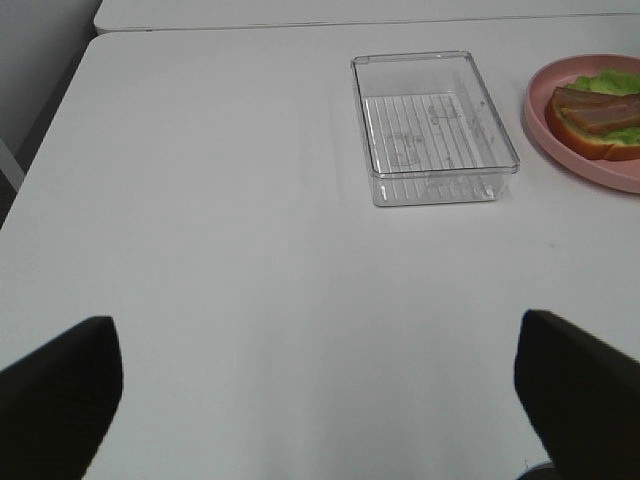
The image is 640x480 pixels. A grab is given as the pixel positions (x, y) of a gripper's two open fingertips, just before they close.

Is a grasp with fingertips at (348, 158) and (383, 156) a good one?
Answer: Yes

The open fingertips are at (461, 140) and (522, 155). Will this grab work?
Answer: Yes

